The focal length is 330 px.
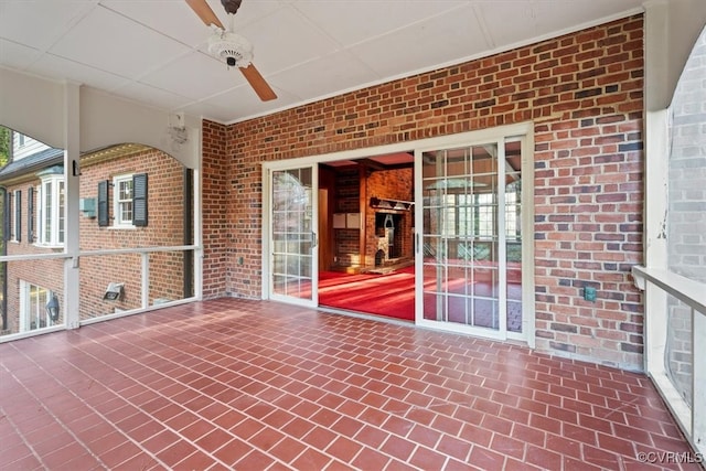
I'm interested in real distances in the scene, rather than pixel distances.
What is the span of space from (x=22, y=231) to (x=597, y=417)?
9614mm

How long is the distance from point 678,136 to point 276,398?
3627 millimetres

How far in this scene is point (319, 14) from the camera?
2.67 metres

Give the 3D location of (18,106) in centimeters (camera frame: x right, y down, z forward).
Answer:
(-358, -138, 349)

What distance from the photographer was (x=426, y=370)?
2707 mm

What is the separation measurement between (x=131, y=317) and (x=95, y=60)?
10.1ft

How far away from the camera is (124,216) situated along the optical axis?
6195 millimetres

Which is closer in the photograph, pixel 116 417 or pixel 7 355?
pixel 116 417

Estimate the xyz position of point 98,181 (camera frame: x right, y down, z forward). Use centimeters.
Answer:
(-502, -107, 644)

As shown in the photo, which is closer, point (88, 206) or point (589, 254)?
point (589, 254)

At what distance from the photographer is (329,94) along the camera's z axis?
4.35 meters

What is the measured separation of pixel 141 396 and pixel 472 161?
11.7ft

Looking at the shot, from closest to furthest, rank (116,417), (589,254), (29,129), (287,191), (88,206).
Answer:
(116,417) < (589,254) < (29,129) < (287,191) < (88,206)

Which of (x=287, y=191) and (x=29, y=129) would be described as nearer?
(x=29, y=129)

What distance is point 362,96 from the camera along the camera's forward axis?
4.11m

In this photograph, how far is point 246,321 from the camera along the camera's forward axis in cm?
413

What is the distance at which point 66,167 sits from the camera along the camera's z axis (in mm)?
3828

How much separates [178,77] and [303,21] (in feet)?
6.44

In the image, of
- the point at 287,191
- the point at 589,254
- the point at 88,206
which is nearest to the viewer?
the point at 589,254

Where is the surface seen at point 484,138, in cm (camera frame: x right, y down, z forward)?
(136, -100, 336)

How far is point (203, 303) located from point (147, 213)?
2116 mm

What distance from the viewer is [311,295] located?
4938 mm

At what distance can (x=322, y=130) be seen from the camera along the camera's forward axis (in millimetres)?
4480
